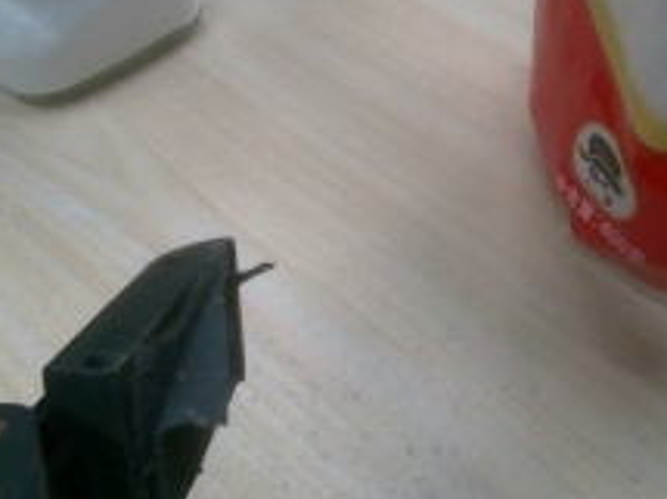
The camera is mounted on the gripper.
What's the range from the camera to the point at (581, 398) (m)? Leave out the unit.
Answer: 0.15
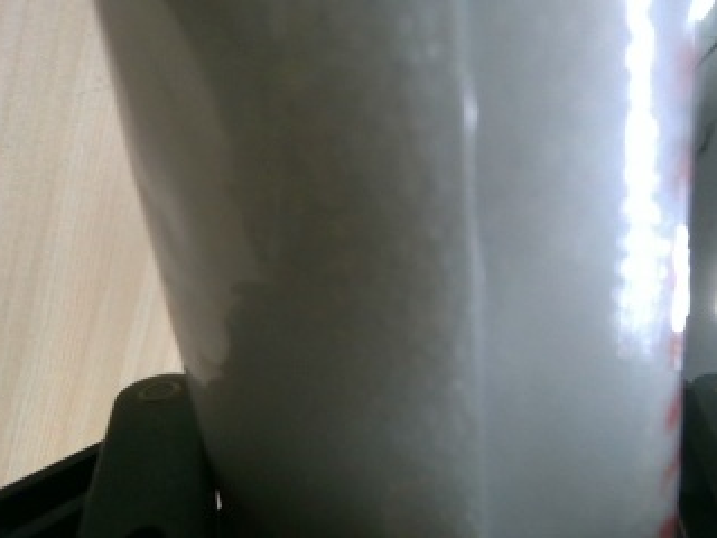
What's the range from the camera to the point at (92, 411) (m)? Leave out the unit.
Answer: 0.24
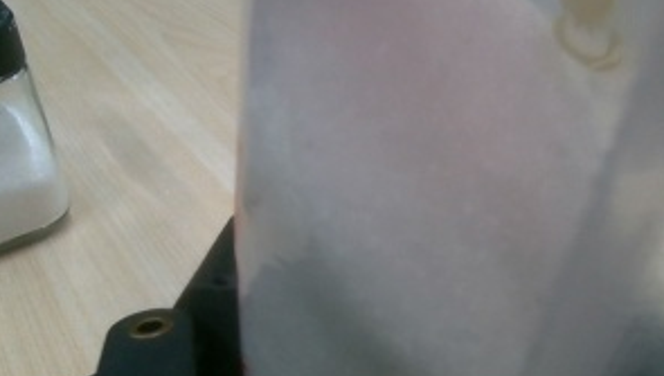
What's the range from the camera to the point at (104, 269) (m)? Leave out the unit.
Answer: 0.19
